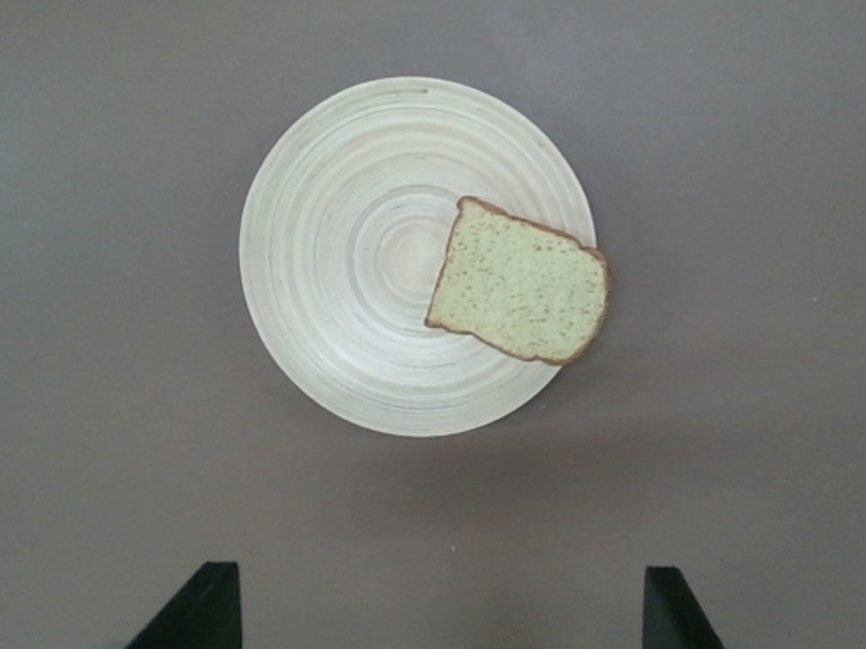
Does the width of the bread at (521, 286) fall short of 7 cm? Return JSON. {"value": false}
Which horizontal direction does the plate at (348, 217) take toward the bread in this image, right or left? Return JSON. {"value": "right"}
